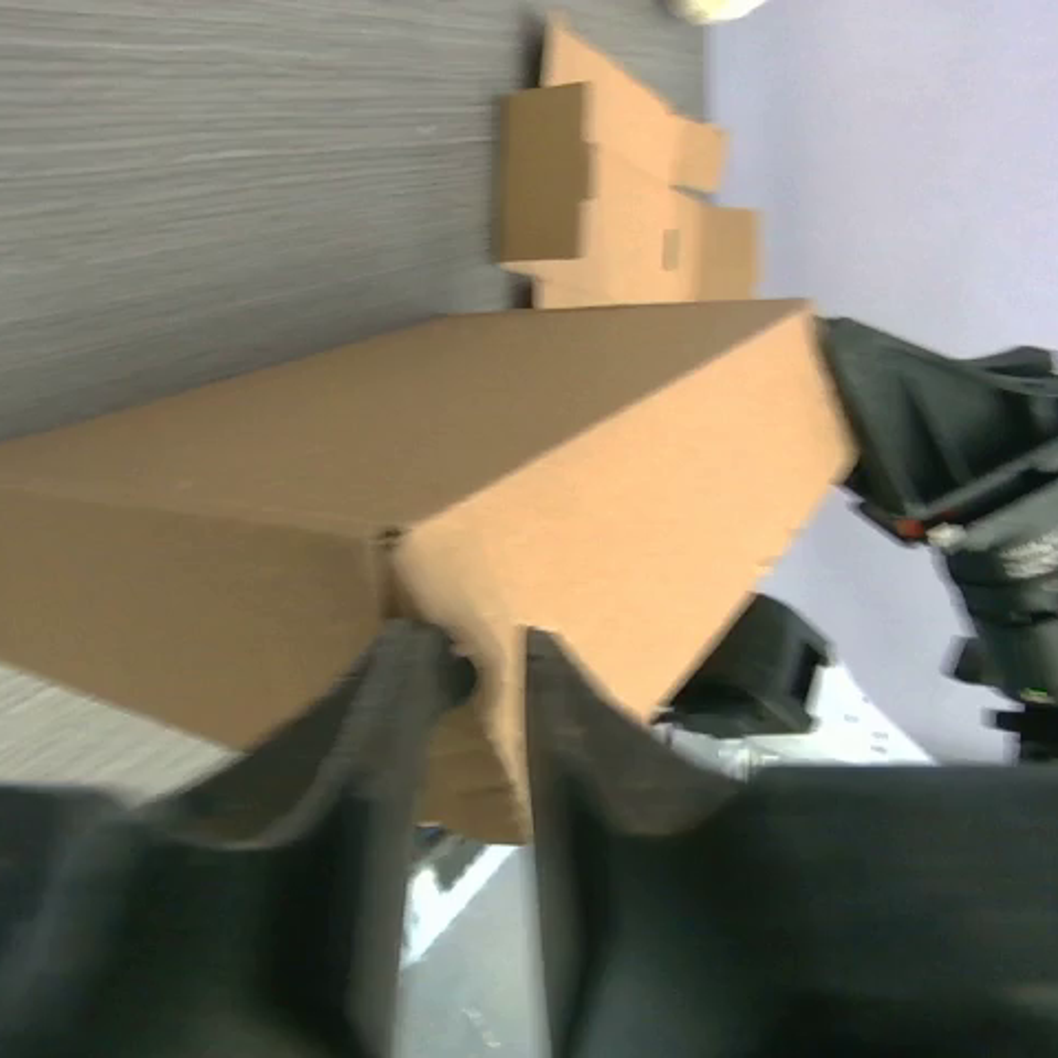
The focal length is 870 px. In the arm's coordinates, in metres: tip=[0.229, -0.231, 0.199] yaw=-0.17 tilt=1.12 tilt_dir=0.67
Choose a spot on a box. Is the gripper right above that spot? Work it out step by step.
Box: at (439, 441)
Going straight down, the gripper lands at: (461, 639)
Gap right in the image ≈ 0.035 m, ignoring height (the point only appears left of the landing spot because of the viewpoint)
Gap up in the image ≈ 0.032 m
Image right, in the arm's axes = (cos(yaw), sin(yaw)) = (cos(-0.17), sin(-0.17)) = (0.986, -0.169)
Image up, in the arm's axes = (-sin(yaw), cos(yaw)) = (0.169, 0.986)
Move = gap right * image right + gap up * image up = 0.035 * (0.986, -0.169) + 0.032 * (0.169, 0.986) = (0.040, 0.026) m
New position = tip + move = (0.229, -0.231) + (0.040, 0.026) = (0.269, -0.205) m
Distance to move = sqrt(0.040^2 + 0.026^2) = 0.048 m
Lined up (within 0.02 m)? 0.048 >= 0.02, so no
